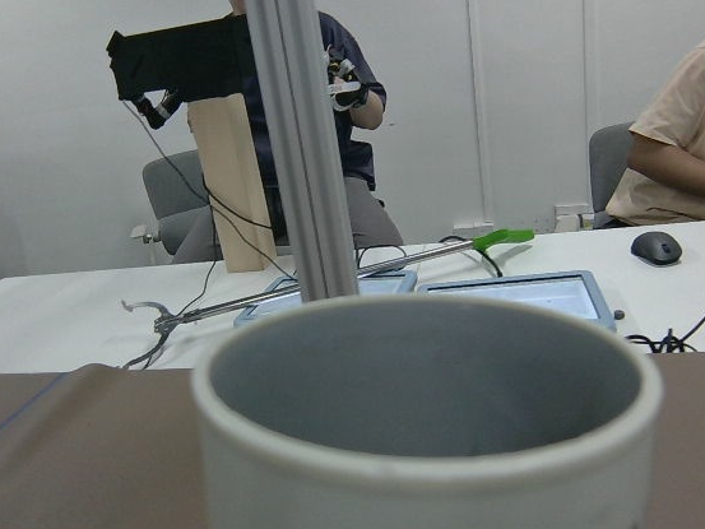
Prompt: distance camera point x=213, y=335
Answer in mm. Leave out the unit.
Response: 1082

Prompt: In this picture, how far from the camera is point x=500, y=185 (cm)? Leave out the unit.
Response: 248.5

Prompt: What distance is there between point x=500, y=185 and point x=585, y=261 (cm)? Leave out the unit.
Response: 142.2

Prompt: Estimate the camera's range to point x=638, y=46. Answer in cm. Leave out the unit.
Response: 219.9

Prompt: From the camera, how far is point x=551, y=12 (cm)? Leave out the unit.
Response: 221.0

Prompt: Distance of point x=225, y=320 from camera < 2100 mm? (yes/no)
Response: Yes.

